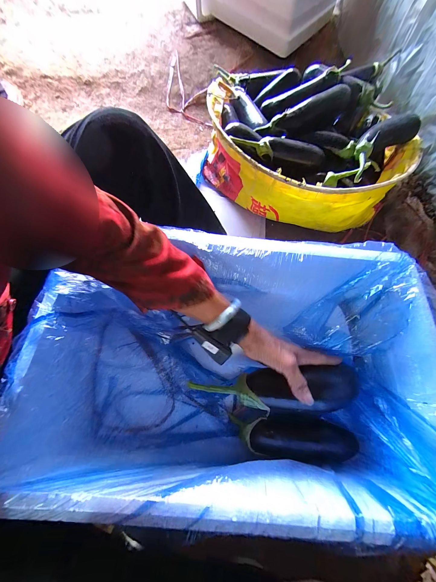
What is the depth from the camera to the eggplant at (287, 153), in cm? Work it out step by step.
Edges: (260, 146), (324, 157)
True span parallel to the image plane ≈ 17.8 cm
Span in the image = √((324 - 260)² + (157 - 146)²) = 65 px
Focal length ≈ 220 px
Distance = focal length · true span / span in the image = 220 · 17.8 / 65 = 60.2 cm
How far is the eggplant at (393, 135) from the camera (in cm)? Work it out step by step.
Edges: (360, 141), (419, 116)
True span parallel to the image plane ≈ 17.3 cm
Span in the image = √((419 - 360)² + (141 - 116)²) = 64 px
Distance = focal length · true span / span in the image = 220 · 17.3 / 64 = 59.5 cm
